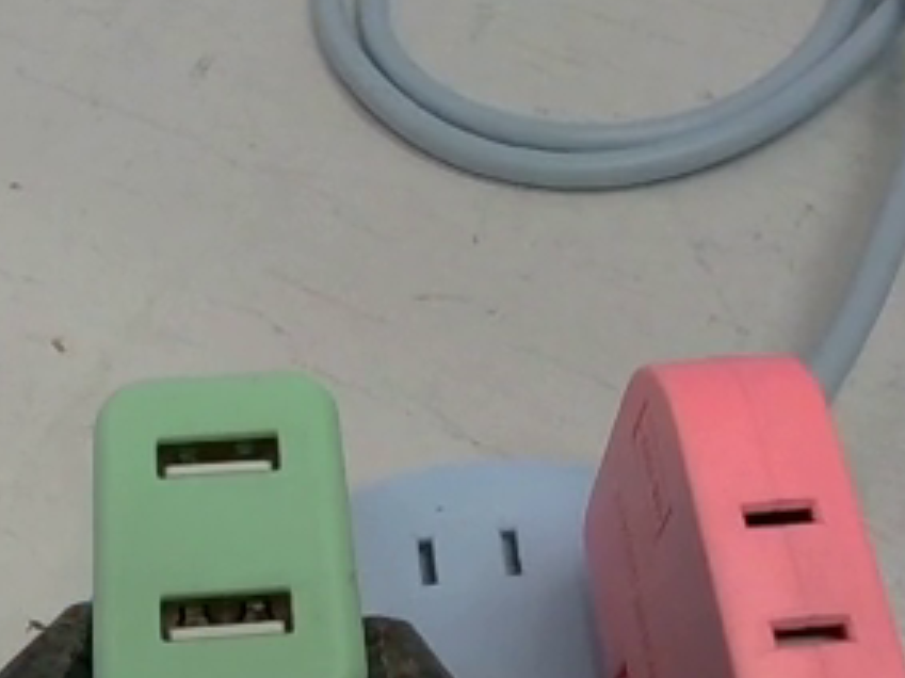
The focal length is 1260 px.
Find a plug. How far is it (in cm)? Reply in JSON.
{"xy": [231, 670], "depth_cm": 11.6}
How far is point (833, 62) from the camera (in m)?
0.255
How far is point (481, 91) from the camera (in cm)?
27.6
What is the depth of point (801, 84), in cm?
25.4
